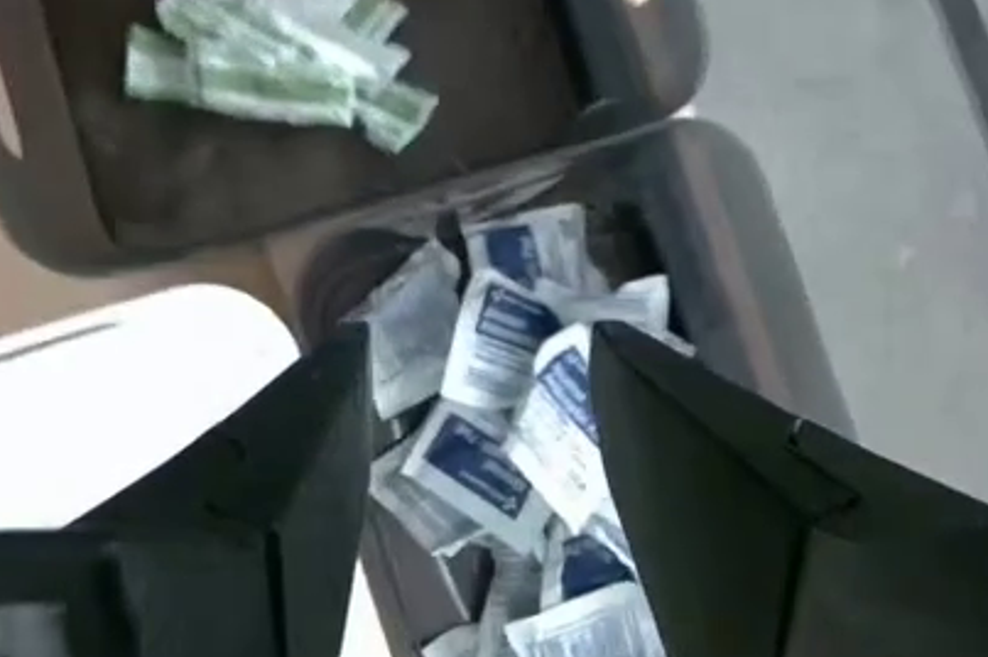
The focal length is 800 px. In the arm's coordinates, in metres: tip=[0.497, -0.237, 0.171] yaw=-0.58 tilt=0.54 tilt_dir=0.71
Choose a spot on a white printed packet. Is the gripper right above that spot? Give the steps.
White printed packet: pixel (410, 307)
Where the gripper would land: (373, 365)
Gap right in the image ≈ 0.011 m
Gap up in the image ≈ 0.020 m
Image right, in the arm's axes = (cos(yaw), sin(yaw)) = (cos(-0.58), sin(-0.58)) = (0.836, -0.548)
Image up, in the arm's axes = (-sin(yaw), cos(yaw)) = (0.548, 0.836)
Move = gap right × image right + gap up × image up = 0.011 × (0.836, -0.548) + 0.020 × (0.548, 0.836) = (0.020, 0.011) m
Goal = tip + move = (0.497, -0.237) + (0.020, 0.011) = (0.517, -0.226) m
Distance to move = √(0.020² + 0.011²) = 0.023 m
Lined up (within 0.02 m)? 0.023 ≥ 0.02, so no
